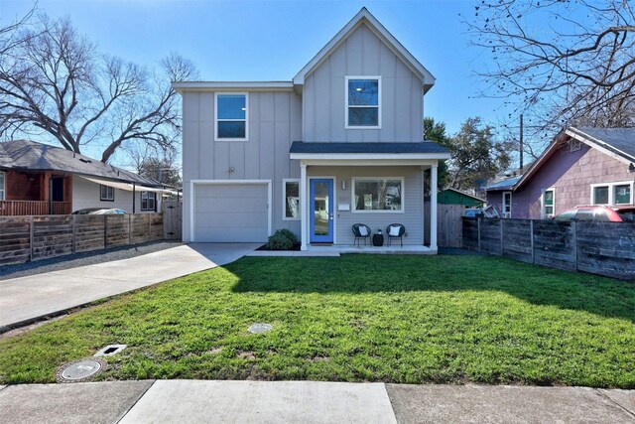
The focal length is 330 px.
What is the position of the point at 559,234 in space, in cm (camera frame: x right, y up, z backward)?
(568, -54, -774)

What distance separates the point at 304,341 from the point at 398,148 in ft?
26.0

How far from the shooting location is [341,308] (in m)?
4.68

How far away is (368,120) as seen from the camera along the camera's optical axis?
1109cm

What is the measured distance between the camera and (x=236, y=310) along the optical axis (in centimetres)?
456

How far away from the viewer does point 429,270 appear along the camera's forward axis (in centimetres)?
743

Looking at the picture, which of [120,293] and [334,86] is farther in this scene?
[334,86]

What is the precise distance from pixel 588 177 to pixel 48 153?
24.5 metres

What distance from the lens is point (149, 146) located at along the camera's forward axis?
30.9 meters

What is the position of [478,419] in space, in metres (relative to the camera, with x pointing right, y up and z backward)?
(1.16, -1.49, -2.36)

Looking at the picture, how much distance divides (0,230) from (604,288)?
12480 millimetres

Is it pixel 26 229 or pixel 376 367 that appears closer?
pixel 376 367

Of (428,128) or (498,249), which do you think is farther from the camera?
(428,128)

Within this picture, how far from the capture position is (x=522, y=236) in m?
8.86

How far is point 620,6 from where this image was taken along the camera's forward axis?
4.42m

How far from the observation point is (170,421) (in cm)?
231

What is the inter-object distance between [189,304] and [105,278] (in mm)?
2890

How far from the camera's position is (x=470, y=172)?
36812 millimetres

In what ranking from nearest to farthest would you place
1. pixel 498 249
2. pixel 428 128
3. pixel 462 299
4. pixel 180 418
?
pixel 180 418, pixel 462 299, pixel 498 249, pixel 428 128

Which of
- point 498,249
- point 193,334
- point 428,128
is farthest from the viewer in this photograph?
point 428,128

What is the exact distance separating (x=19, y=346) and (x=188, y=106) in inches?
397

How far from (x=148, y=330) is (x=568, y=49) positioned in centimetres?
665

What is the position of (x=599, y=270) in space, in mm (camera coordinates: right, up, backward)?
(5868, -1217, -6840)
